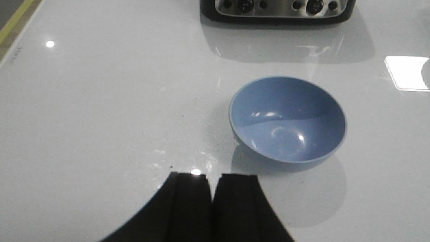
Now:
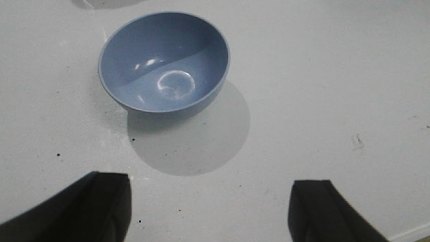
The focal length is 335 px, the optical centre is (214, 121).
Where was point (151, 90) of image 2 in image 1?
[263, 137]
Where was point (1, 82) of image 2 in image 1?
[141, 94]
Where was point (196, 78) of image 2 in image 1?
[303, 140]
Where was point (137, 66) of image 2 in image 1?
[257, 114]
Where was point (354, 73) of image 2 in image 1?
out of view
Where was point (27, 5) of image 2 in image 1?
[175, 41]
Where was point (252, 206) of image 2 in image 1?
out of view
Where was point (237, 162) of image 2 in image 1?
[326, 228]
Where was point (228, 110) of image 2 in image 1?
[327, 178]
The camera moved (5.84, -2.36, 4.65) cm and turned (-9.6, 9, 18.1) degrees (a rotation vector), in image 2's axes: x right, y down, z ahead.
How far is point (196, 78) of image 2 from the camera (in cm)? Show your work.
In image 1: (303, 140)
Lens distortion: small
Corrected for the turn = (303, 140) rotated by (9.6, -9, -18.1) degrees = (243, 65)
Parallax in x = 243 - 196 = 47 px
Pixels from centre = 243 - 214 = 29 px
Depth = (focal length · move right - pixels from centre · move ahead) / parallax = (335 · 5.84 - 29 · 4.65) / 47 = (1956.4 - 134.85) / 47 = 1821.55 / 47 = 38.8 cm
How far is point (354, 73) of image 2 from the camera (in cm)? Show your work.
In image 1: out of view, so can't triangulate
Depth ≈ 39.2 cm
